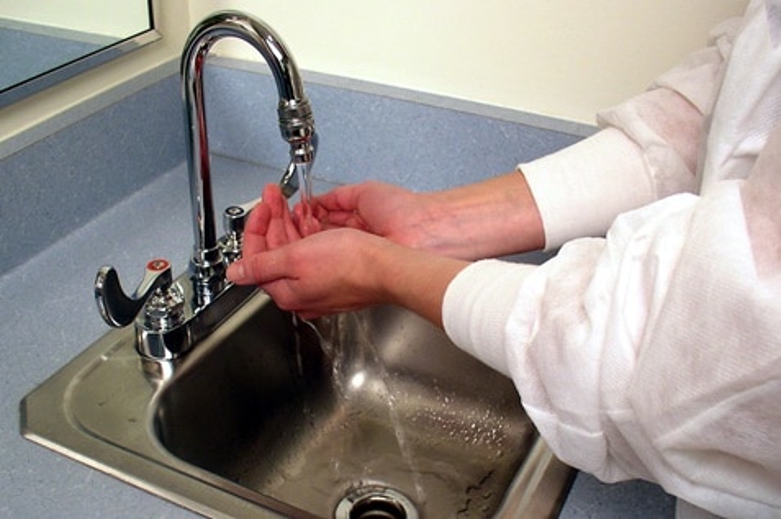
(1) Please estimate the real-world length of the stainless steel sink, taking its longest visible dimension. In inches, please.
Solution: 16.9 inches
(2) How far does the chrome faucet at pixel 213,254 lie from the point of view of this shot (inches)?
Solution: 36.7 inches
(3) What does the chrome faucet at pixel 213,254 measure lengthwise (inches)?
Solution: 9.9 inches
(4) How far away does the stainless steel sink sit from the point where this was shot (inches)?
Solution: 40.2 inches
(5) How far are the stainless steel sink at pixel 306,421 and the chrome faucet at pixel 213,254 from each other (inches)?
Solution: 6.8 inches
